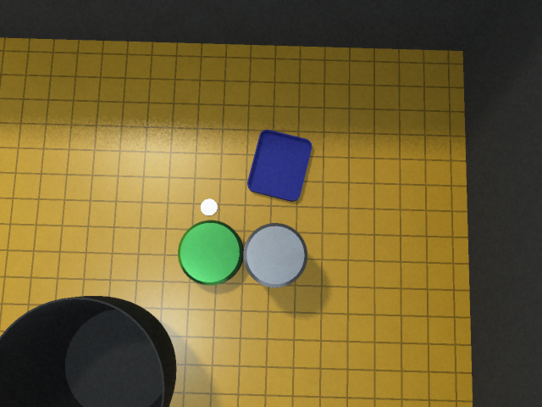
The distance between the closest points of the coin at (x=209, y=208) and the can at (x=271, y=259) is 6.5 cm.
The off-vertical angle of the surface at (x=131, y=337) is 90°.
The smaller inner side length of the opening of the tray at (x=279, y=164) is 7.1 cm.
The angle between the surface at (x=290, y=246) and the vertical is 90°.
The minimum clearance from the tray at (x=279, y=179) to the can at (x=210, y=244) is 5.8 cm.
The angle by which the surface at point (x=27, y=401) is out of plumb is 7°.
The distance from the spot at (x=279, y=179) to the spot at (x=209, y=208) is 10.6 cm.
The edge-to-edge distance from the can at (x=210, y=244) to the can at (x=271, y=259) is 0.5 cm.
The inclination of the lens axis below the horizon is 82°.
